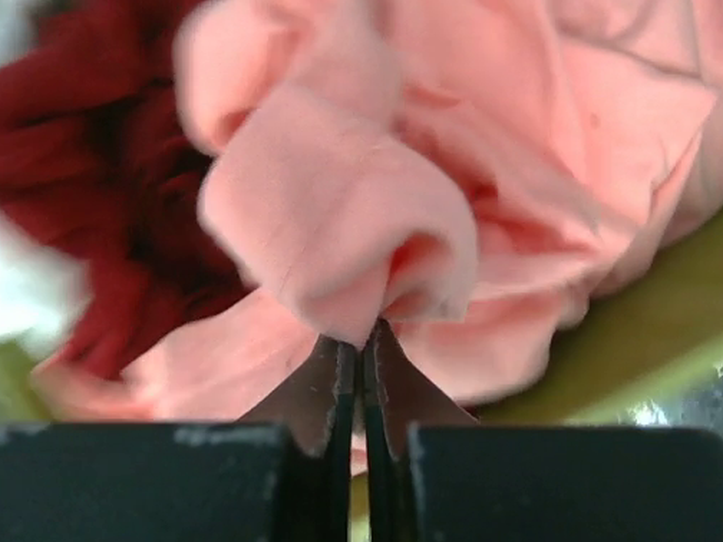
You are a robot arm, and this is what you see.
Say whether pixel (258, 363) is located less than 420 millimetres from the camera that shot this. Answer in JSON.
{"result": true}

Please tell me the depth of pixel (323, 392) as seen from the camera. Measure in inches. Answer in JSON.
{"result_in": 3.6}

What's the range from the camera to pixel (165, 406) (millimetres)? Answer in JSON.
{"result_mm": 189}

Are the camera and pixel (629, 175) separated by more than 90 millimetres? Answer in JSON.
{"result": true}

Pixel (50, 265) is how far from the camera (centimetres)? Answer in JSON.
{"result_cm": 18.0}

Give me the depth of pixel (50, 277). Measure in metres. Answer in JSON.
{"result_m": 0.184}

